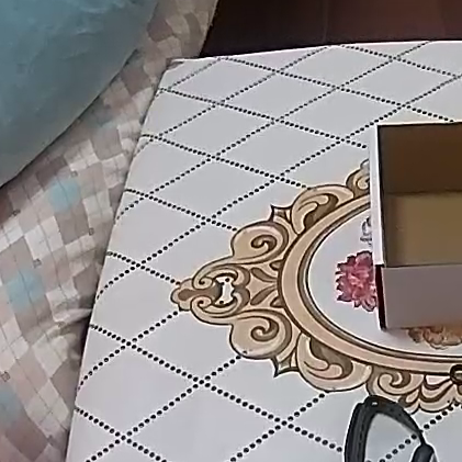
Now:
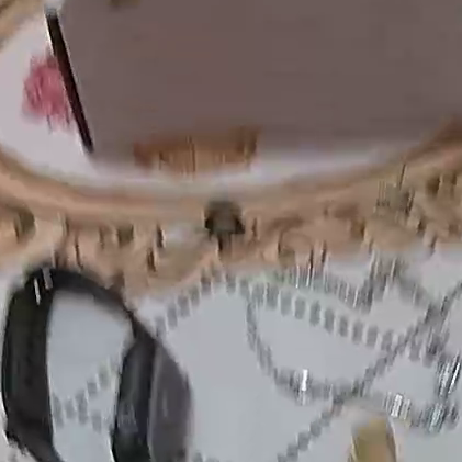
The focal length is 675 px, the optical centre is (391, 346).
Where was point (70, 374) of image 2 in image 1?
[377, 450]
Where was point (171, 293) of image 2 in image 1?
[431, 409]
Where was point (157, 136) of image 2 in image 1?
[423, 325]
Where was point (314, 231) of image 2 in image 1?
out of view
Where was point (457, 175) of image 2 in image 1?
out of view
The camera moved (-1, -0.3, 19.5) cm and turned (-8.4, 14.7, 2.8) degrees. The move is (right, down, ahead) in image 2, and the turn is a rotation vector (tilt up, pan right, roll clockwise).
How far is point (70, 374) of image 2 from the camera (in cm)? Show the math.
Match in image 1: (377, 450)
Lens distortion: too large to triangulate
Depth ≈ 18.9 cm
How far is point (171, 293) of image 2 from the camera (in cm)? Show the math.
Match in image 1: (431, 409)
Lens distortion: too large to triangulate
Depth ≈ 20.4 cm
